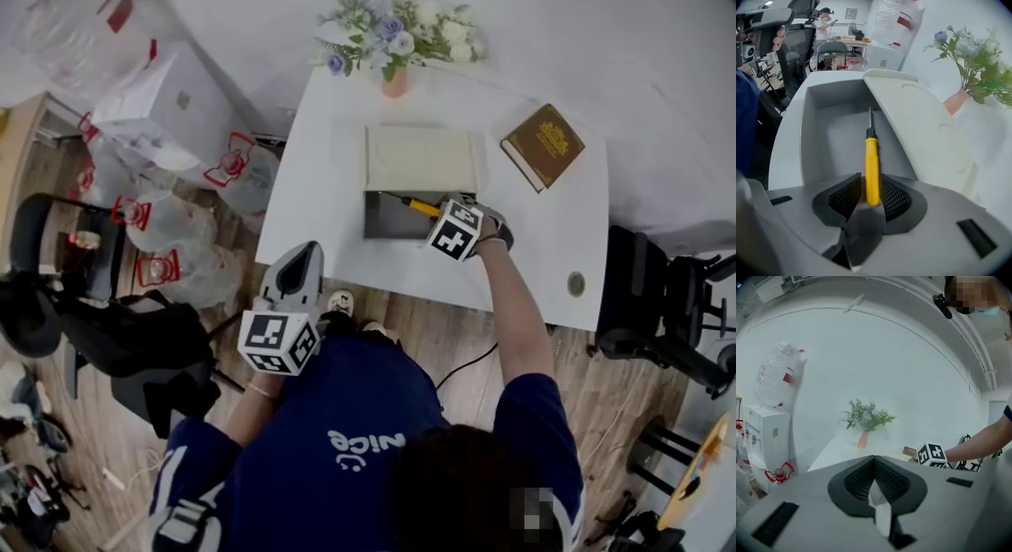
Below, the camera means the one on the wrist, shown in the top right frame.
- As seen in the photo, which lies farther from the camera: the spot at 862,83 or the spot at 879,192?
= spot at 862,83
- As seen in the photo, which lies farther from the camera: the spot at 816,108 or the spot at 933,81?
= spot at 933,81
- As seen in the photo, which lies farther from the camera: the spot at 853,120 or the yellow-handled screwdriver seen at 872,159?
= spot at 853,120
